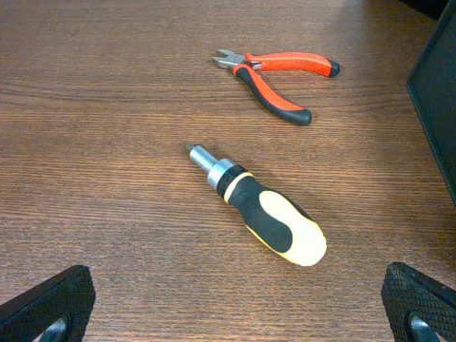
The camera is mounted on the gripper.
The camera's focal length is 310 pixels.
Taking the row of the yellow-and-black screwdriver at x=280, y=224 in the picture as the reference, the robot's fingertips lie below it.
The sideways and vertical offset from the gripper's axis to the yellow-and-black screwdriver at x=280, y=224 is 2 cm right and 3 cm down.
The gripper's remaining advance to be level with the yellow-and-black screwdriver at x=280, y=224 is 7 cm.
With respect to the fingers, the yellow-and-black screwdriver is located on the right.
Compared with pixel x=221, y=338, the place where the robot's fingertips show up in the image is higher.
